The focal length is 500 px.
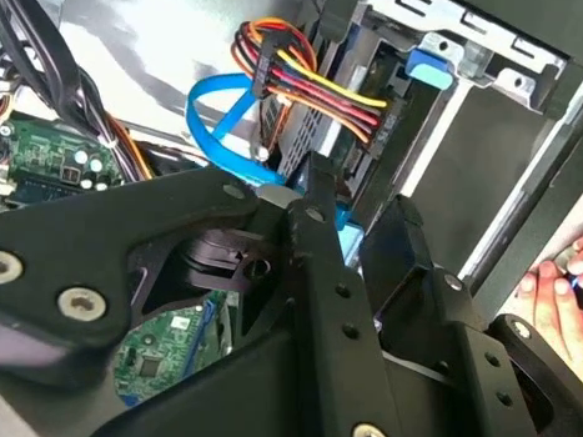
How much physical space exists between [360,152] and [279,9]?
0.159 meters

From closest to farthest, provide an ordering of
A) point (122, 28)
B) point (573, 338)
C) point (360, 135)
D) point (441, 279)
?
point (441, 279), point (360, 135), point (122, 28), point (573, 338)

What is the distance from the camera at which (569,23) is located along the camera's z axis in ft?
0.529

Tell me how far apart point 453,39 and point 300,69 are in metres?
0.056

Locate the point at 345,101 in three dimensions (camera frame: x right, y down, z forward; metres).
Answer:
(0.020, -0.043, 0.182)

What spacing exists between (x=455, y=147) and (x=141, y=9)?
0.664 ft

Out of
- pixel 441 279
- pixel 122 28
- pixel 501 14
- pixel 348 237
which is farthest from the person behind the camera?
pixel 122 28

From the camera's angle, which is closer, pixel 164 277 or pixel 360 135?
pixel 164 277

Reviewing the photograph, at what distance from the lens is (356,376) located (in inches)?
2.92

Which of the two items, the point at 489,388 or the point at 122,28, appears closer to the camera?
the point at 489,388

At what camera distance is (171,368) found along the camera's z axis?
42.8 centimetres

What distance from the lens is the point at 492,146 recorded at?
24.4 centimetres

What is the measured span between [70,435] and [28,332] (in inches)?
0.56

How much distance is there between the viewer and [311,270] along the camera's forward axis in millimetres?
95

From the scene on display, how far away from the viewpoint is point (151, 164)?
0.281 meters

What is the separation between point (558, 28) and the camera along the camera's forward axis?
6.36 inches

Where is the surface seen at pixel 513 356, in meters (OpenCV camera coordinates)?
(0.053, 0.033, 0.113)

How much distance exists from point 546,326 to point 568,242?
0.083m

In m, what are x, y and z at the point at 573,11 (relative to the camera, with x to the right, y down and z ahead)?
(0.094, -0.069, 0.159)

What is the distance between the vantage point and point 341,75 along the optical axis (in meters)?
0.206

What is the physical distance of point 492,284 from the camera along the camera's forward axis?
217mm

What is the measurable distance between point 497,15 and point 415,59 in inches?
1.21

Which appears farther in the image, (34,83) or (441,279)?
(34,83)
